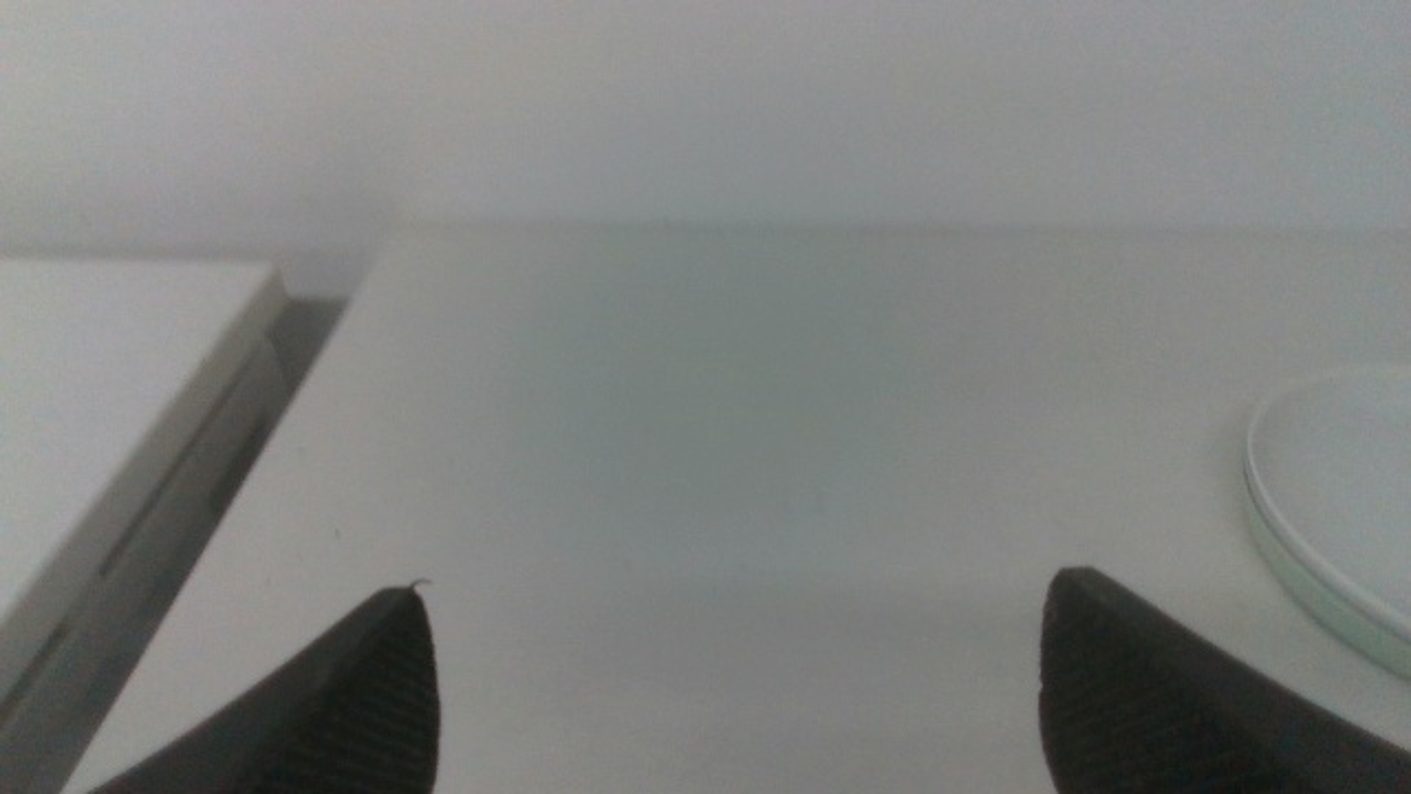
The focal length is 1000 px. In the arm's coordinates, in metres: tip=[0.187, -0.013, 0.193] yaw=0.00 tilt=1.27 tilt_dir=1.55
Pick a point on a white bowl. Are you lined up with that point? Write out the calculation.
White bowl: pixel (1348, 477)
Where the gripper would land, going straight down: below the image
Error right in the image ≈ 0.286 m
Error up in the image ≈ 0.242 m
Image right, in the arm's axes = (cos(yaw), sin(yaw)) = (cos(0.00), sin(0.00)) = (1.000, 0.000)
Image up, in the arm's axes = (-sin(yaw), cos(yaw)) = (0.000, 1.000)
Move = error right * image right + error up * image up = 0.286 * (1.000, 0.000) + 0.242 * (0.000, 1.000) = (0.286, 0.242) m
New position = tip + move = (0.187, -0.013) + (0.286, 0.242) = (0.473, 0.229) m
Distance to move = sqrt(0.286^2 + 0.242^2) = 0.375 m
Lined up (within 0.02 m)? 0.375 >= 0.02, so no
